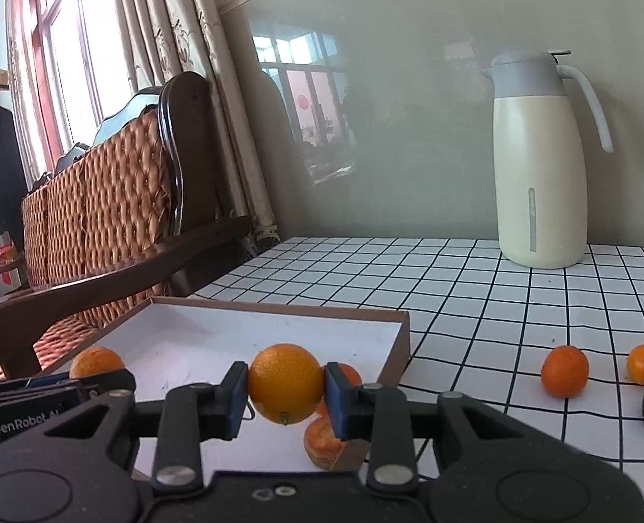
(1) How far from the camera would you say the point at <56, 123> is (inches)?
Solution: 59.5
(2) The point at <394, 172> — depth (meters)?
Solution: 0.629
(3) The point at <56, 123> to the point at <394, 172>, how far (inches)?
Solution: 73.7
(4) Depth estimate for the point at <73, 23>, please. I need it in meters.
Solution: 1.161
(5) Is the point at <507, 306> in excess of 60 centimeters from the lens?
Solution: no
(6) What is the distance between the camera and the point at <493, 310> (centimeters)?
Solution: 35.7
